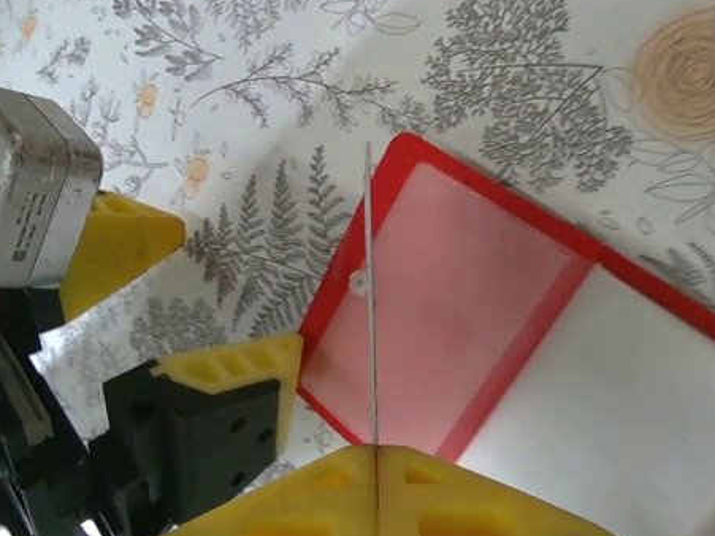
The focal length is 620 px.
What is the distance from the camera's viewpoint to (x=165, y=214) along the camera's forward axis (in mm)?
271

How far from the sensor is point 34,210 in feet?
0.498

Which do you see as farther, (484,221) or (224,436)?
(484,221)

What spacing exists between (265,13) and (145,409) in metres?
0.185

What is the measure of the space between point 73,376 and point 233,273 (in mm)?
130

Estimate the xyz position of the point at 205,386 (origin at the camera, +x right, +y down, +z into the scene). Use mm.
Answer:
(-44, 34, 182)

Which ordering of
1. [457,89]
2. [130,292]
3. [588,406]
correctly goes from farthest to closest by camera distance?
[130,292], [457,89], [588,406]

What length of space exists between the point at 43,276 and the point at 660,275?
6.85 inches

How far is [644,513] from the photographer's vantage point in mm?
179

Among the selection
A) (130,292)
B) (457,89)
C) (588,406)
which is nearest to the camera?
(588,406)

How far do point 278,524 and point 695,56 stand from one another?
17.6 centimetres

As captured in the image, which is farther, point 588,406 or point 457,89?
point 457,89

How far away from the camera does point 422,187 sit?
22.0 centimetres

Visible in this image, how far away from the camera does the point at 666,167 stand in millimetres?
180

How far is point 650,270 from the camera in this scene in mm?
181

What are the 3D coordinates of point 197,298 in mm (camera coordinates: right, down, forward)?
(-74, 14, 288)

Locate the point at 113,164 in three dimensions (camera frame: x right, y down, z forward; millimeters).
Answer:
(-130, -56, 330)

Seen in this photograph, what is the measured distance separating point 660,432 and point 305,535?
14.1 cm

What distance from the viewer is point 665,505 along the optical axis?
0.579ft

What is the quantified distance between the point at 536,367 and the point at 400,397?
0.051 m

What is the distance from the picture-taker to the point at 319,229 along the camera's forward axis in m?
0.251

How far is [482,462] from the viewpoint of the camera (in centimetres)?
20.7

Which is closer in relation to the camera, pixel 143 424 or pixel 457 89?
pixel 143 424
